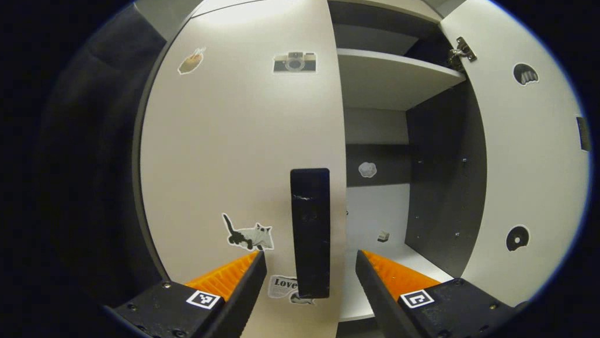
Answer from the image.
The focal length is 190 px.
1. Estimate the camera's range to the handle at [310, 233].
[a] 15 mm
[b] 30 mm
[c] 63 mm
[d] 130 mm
[d] 130 mm
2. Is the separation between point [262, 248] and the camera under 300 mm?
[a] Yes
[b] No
[a] Yes
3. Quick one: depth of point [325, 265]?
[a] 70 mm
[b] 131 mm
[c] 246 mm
[b] 131 mm
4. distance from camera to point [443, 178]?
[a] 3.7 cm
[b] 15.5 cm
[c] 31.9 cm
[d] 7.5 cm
[c] 31.9 cm
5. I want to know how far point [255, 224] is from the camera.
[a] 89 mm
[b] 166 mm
[b] 166 mm
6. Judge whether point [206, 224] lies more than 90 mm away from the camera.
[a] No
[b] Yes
[b] Yes
